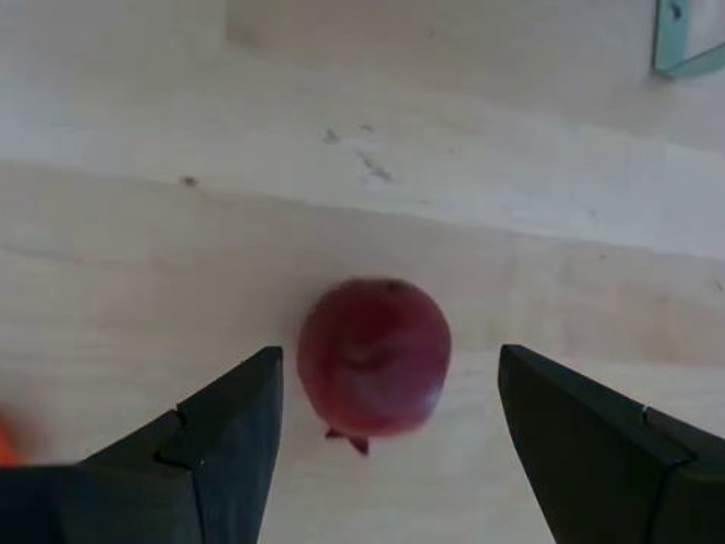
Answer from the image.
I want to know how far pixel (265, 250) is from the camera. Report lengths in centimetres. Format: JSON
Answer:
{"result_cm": 16.4}
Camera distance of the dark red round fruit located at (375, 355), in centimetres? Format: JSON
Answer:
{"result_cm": 13.3}
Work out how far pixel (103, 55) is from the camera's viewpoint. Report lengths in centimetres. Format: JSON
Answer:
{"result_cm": 14.9}
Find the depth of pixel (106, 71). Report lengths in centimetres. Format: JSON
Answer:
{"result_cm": 14.9}
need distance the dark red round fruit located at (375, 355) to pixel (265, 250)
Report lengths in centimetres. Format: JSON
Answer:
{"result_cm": 5.7}
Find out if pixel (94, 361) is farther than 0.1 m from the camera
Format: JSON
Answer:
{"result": true}
